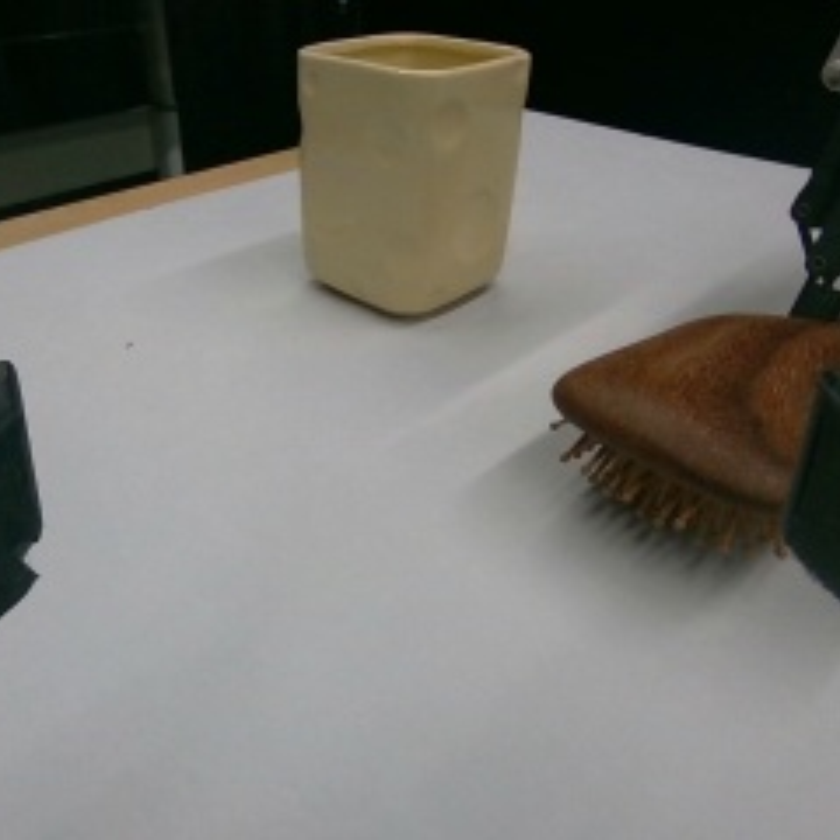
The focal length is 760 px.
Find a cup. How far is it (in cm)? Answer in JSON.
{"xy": [411, 96], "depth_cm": 29.4}
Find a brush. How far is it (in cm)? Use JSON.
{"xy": [687, 404], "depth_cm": 23.0}
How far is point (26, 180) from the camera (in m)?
1.696
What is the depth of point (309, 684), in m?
0.189
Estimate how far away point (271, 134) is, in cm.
224.3
